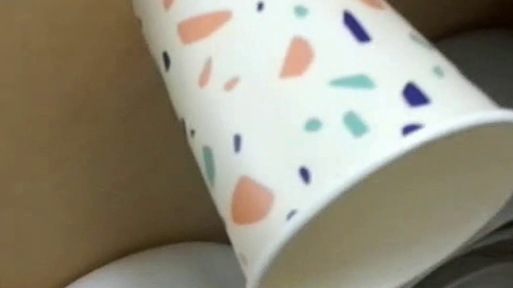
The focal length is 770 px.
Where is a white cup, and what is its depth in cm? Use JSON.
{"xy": [365, 158], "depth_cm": 17.0}
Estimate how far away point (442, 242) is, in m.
0.230
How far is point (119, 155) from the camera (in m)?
0.312
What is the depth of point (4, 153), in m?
0.278
